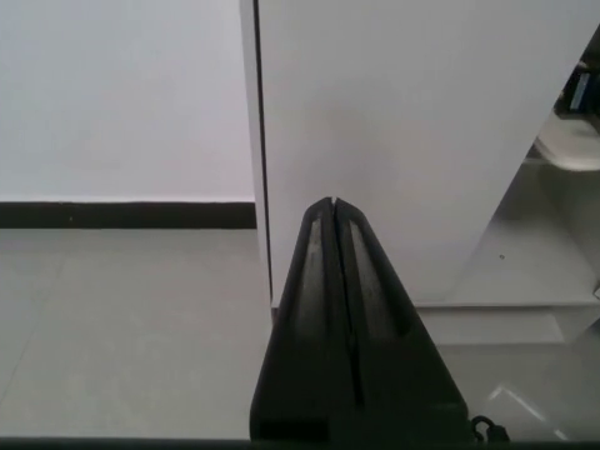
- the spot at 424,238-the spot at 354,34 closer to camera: The spot at 354,34
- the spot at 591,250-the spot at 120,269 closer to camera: The spot at 591,250
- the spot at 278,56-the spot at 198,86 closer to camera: The spot at 278,56
